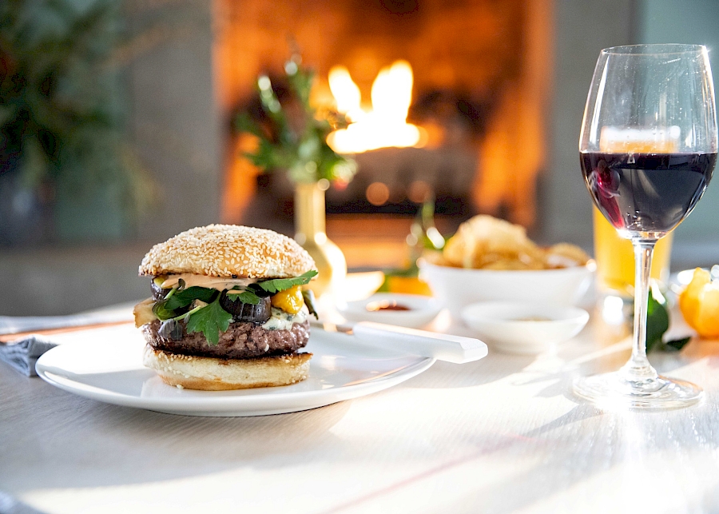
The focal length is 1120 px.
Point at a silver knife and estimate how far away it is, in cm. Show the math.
Pixel: (411, 340)
Endpoints: (310, 323), (486, 353)
Size in the image = sqrt((486 - 310)^2 + (353 - 323)^2) = 179 px
True size ≈ 12.2 cm
Distance from the camera = focal length * true size / size in the image = 1120 * 12.2 / 179 = 76.3 cm
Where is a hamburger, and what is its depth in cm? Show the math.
Pixel: (227, 309)
Endpoints: (134, 314), (311, 303)
Size in the image = sqrt((311 - 134)^2 + (314 - 303)^2) = 177 px
True size ≈ 12.2 cm
Distance from the camera = focal length * true size / size in the image = 1120 * 12.2 / 177 = 77.2 cm
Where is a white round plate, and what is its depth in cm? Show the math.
Pixel: (150, 392)
Endpoints: (41, 376), (431, 364)
Size in the image = sqrt((431 - 41)^2 + (376 - 364)^2) = 390 px
True size ≈ 26.5 cm
Distance from the camera = focal length * true size / size in the image = 1120 * 26.5 / 390 = 76.1 cm
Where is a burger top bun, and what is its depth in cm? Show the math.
Pixel: (228, 253)
Endpoints: (146, 255), (314, 261)
Size in the image = sqrt((314 - 146)^2 + (261 - 255)^2) = 168 px
True size ≈ 11.7 cm
Distance from the camera = focal length * true size / size in the image = 1120 * 11.7 / 168 = 78.0 cm
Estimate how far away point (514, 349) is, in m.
0.881
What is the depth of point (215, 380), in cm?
74.6
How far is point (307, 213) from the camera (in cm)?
120.0
